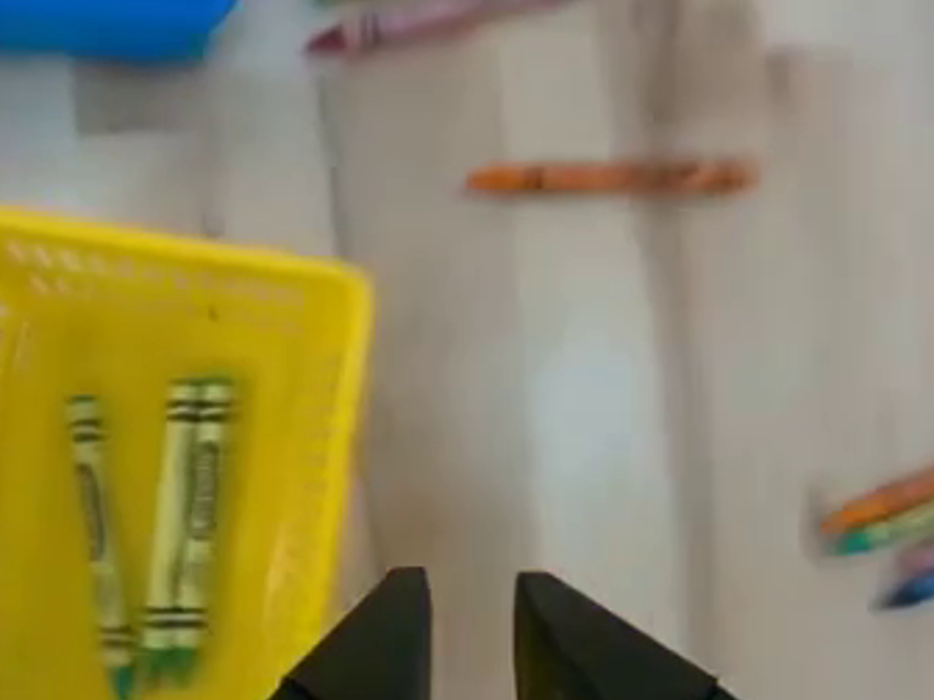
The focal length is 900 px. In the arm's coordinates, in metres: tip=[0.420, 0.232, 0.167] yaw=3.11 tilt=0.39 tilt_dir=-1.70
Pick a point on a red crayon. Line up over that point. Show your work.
Red crayon: pixel (446, 12)
Spot straight below the gripper: (407, 534)
Offset right in the image ~ 0.012 m
Offset up in the image ~ 0.161 m
Image right, in the arm's axes = (cos(yaw), sin(yaw)) = (cos(3.11), sin(3.11)) = (-1.000, 0.032)
Image up, in the arm's axes = (-sin(yaw), cos(yaw)) = (-0.032, -1.000)
Move = offset right * image right + offset up * image up = 0.012 * (-1.000, 0.032) + 0.161 * (-0.032, -1.000) = (-0.017, -0.161) m
New position = tip + move = (0.420, 0.232) + (-0.017, -0.161) = (0.403, 0.071) m
Length of the move = sqrt((-0.017)**2 + (-0.161)**2) = 0.162 m
Lined up before the move (within 0.02 m)? 0.162 >= 0.02, so no
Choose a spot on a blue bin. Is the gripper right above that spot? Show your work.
Blue bin: pixel (112, 1)
Spot straight below the gripper: (407, 534)
Offset right in the image ~ -0.074 m
Offset up in the image ~ 0.132 m
Image right, in the arm's axes = (cos(yaw), sin(yaw)) = (cos(3.11), sin(3.11)) = (-1.000, 0.032)
Image up, in the arm's axes = (-sin(yaw), cos(yaw)) = (-0.032, -1.000)
Move = offset right * image right + offset up * image up = -0.074 * (-1.000, 0.032) + 0.132 * (-0.032, -1.000) = (0.070, -0.134) m
New position = tip + move = (0.420, 0.232) + (0.070, -0.134) = (0.490, 0.098) m
Length of the move = sqrt(0.070**2 + (-0.134)**2) = 0.151 m
Lined up (within 0.02 m)? 0.151 >= 0.02, so no
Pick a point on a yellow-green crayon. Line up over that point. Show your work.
Yellow-green crayon: pixel (82, 412)
Spot straight below the gripper: (407, 534)
Offset right in the image ~ -0.094 m
Offset up in the image ~ 0.036 m
Image right, in the arm's axes = (cos(yaw), sin(yaw)) = (cos(3.11), sin(3.11)) = (-1.000, 0.032)
Image up, in the arm's axes = (-sin(yaw), cos(yaw)) = (-0.032, -1.000)
Move = offset right * image right + offset up * image up = -0.094 * (-1.000, 0.032) + 0.036 * (-0.032, -1.000) = (0.093, -0.039) m
New position = tip + move = (0.420, 0.232) + (0.093, -0.039) = (0.513, 0.193) m
Length of the move = sqrt(0.093**2 + (-0.039)**2) = 0.101 m
Lined up before the move (within 0.02 m)? 0.101 >= 0.02, so no
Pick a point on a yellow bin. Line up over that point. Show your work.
Yellow bin: pixel (48, 309)
Spot straight below the gripper: (407, 534)
Offset right in the image ~ -0.104 m
Offset up in the image ~ 0.066 m
Image right, in the arm's axes = (cos(yaw), sin(yaw)) = (cos(3.11), sin(3.11)) = (-1.000, 0.032)
Image up, in the arm's axes = (-sin(yaw), cos(yaw)) = (-0.032, -1.000)
Move = offset right * image right + offset up * image up = -0.104 * (-1.000, 0.032) + 0.066 * (-0.032, -1.000) = (0.102, -0.069) m
New position = tip + move = (0.420, 0.232) + (0.102, -0.069) = (0.522, 0.163) m
Length of the move = sqrt(0.102**2 + (-0.069)**2) = 0.123 m
Lined up before the move (within 0.02 m)? 0.123 >= 0.02, so no
